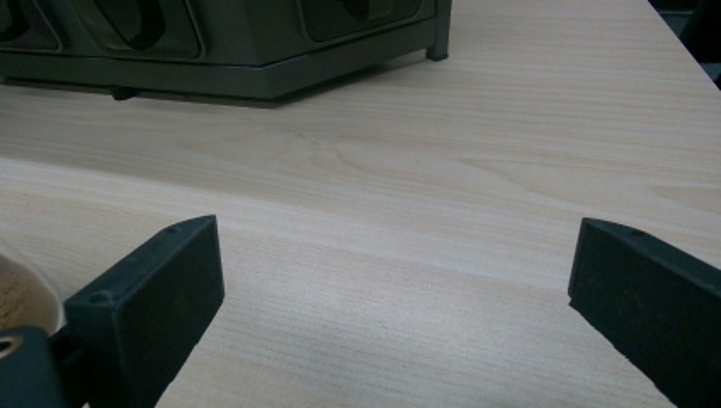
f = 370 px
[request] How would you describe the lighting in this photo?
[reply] Rather dim, with soft shadows
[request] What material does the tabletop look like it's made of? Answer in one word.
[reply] Wood
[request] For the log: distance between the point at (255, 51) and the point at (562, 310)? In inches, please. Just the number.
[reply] 4.4
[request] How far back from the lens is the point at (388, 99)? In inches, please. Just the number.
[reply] 5.2
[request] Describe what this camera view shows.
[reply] Two dark gripper fingers reach in from the lower left and right over a pale, mostly empty tabletop. A dark object with angled sides and small feet stands at the top left. Part of a pale, rounded item with something brown in it shows at the left edge.
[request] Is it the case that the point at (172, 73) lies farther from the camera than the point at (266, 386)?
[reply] Yep
